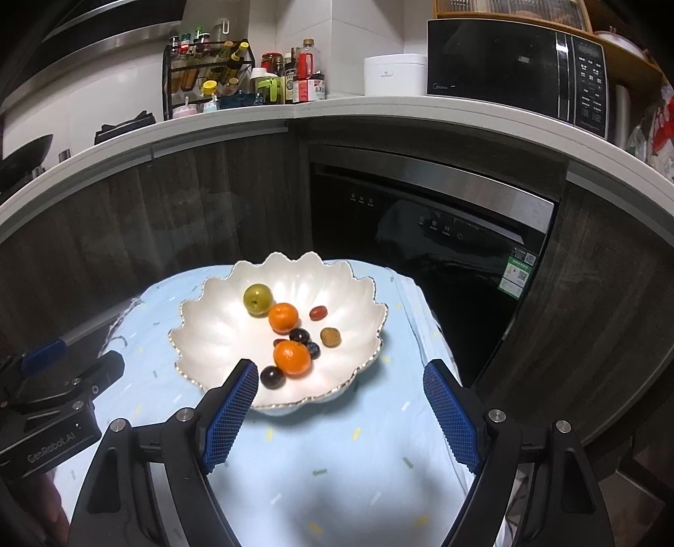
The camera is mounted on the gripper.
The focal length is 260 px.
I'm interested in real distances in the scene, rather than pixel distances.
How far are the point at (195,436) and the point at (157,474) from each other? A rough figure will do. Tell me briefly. That's roughly 261 mm.
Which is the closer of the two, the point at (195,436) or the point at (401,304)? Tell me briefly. The point at (195,436), by the look of it.
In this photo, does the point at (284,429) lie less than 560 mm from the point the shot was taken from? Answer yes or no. yes
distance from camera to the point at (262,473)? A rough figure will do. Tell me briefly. It's 210 mm away.
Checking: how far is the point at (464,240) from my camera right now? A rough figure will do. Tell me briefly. 412 mm.
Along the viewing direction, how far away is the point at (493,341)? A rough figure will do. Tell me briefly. 436 mm or so.
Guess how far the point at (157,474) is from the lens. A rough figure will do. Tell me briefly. Close to 182 mm.
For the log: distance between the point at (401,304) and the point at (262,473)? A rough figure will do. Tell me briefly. Close to 321 mm.
